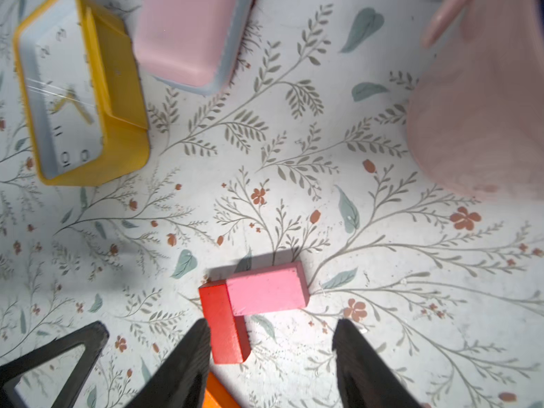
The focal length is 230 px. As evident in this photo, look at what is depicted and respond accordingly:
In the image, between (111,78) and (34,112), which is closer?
(111,78)

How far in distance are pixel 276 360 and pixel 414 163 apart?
17.4 centimetres

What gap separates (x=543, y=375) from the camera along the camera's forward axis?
5.38 inches

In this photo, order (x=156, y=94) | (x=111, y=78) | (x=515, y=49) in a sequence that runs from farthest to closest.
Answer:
(x=156, y=94) → (x=111, y=78) → (x=515, y=49)

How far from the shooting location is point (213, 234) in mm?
207

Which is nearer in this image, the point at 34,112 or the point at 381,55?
the point at 381,55

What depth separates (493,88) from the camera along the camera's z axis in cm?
7.9

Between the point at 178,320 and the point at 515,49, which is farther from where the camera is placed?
the point at 178,320

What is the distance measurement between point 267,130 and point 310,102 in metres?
0.04

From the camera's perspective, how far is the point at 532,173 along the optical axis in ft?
0.30

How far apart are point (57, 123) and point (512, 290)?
1.240ft

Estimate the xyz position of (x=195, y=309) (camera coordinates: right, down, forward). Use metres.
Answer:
(-0.070, 0.090, 0.218)

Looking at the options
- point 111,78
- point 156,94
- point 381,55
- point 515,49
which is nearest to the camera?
point 515,49

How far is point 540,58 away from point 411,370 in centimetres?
17.5

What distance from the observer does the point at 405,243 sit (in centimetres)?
15.7

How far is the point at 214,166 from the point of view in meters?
0.20

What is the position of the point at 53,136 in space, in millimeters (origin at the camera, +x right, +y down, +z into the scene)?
(-208, -60, 225)

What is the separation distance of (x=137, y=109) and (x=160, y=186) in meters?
0.07

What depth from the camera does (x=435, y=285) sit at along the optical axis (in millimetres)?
152

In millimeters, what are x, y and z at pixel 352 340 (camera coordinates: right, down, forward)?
(27, 43, 80)

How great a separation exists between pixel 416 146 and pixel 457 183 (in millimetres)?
30

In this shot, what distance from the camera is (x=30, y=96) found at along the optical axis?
0.22 m

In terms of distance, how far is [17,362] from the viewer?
6.08 inches
